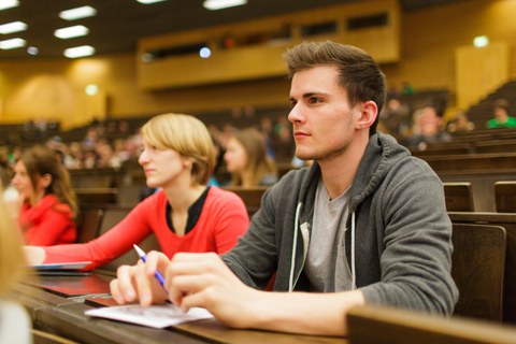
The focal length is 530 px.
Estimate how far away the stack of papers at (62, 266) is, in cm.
112.8
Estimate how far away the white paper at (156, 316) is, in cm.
65.3
